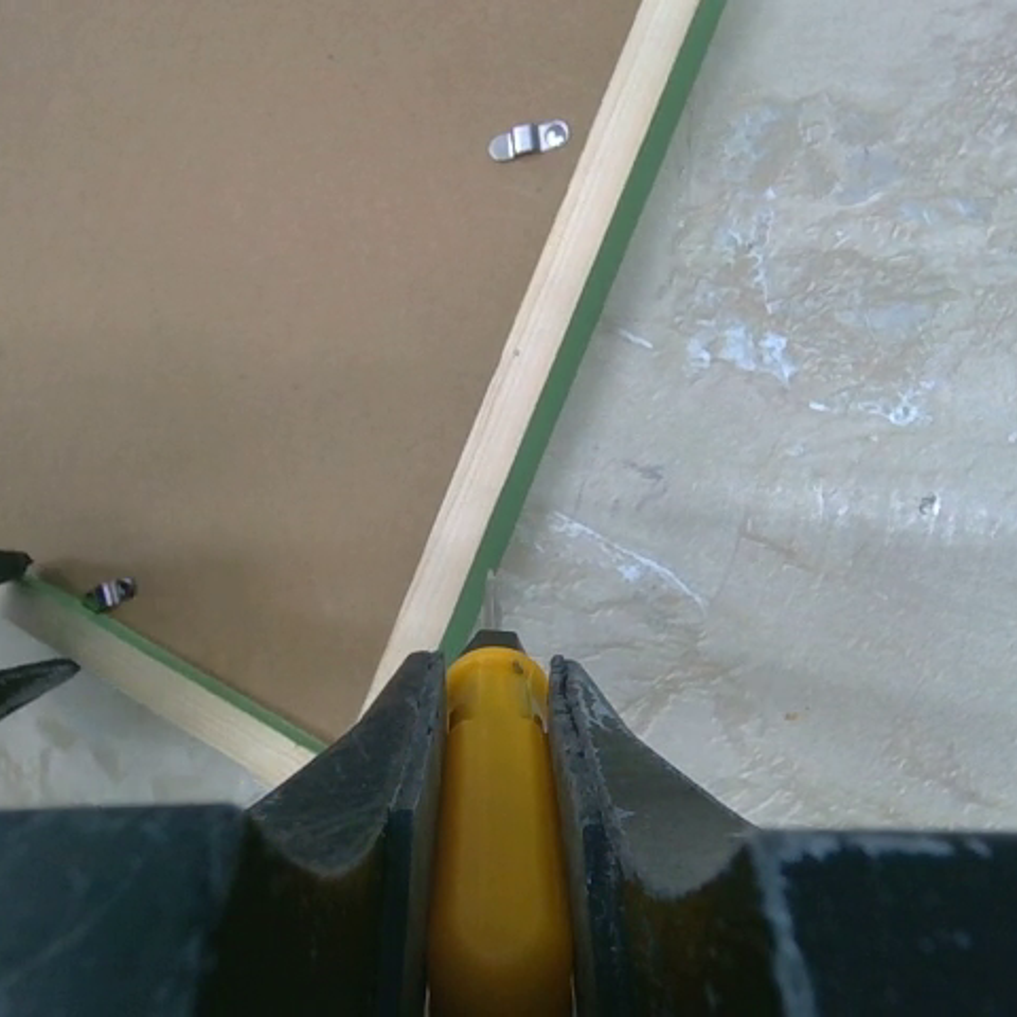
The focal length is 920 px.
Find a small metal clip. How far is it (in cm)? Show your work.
Position in the image: (532, 138)
Edges: (487, 149), (568, 129)
Size in pixels = √((568 − 487)² + (149 − 129)²) = 83 px
Actual size ≈ 2.4 cm
Distance = focal length × actual size / size in pixels = 920 × 2.4 / 83 = 26.6 cm
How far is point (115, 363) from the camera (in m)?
0.307
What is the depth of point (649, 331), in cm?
25.6
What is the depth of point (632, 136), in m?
0.253
